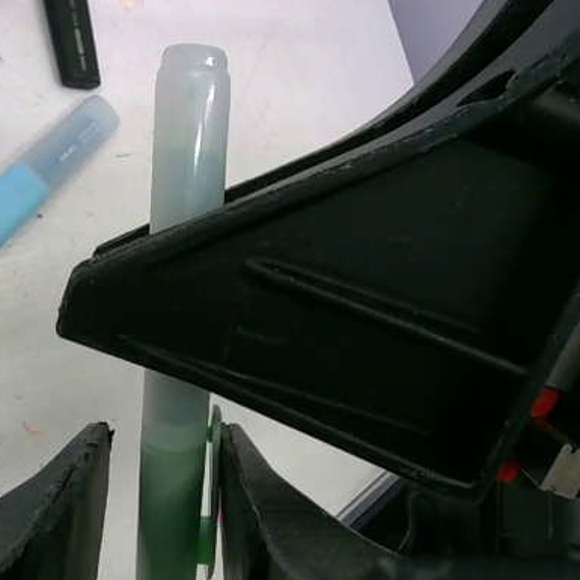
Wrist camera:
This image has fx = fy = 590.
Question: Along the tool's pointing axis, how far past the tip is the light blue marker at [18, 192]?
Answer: 0.161m forward.

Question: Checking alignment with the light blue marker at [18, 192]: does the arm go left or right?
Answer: Looks like left.

